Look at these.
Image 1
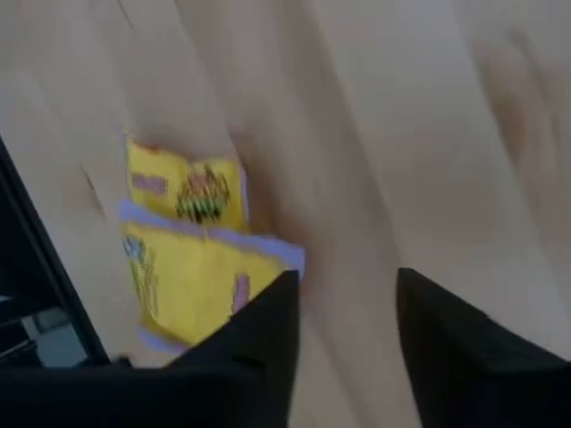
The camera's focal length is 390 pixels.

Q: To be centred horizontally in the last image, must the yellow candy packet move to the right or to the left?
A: Right
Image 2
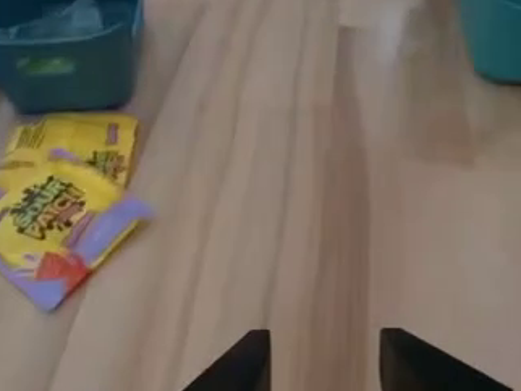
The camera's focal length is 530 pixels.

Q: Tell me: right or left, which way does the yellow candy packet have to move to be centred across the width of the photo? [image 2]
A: Right
